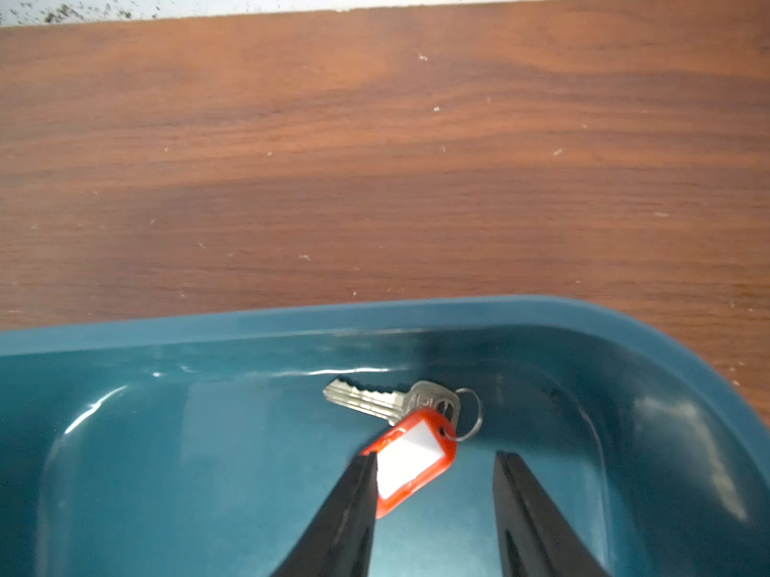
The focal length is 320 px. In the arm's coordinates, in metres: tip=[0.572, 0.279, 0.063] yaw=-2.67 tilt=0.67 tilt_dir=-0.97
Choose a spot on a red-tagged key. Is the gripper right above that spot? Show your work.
Red-tagged key: pixel (415, 449)
Going straight down, the gripper lands at: (428, 452)
Offset right in the picture ≈ -0.005 m
Offset up in the picture ≈ 0.000 m
Picture right, in the arm's axes = (cos(yaw), sin(yaw)) = (cos(-2.67), sin(-2.67)) = (-0.891, -0.454)
Picture up, in the arm's axes = (-sin(yaw), cos(yaw)) = (0.454, -0.891)
Move = offset right × picture right + offset up × picture up = -0.005 × (-0.891, -0.454) + 0.000 × (0.454, -0.891) = (0.004, 0.002) m
Target = tip + move = (0.572, 0.279) + (0.004, 0.002) = (0.576, 0.281) m
Length of the move = √(0.004² + 0.002²) = 0.004 m
Lined up (within 0.02 m)? 0.004 < 0.02, so yes
